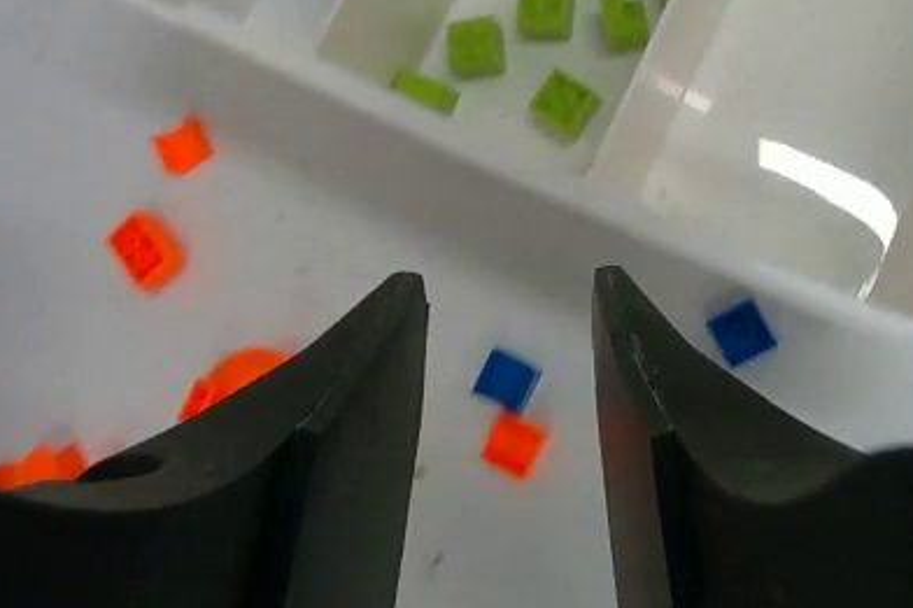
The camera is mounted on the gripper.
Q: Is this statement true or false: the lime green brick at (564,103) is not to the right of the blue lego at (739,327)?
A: true
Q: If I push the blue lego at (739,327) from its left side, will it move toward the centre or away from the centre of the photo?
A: away from the centre
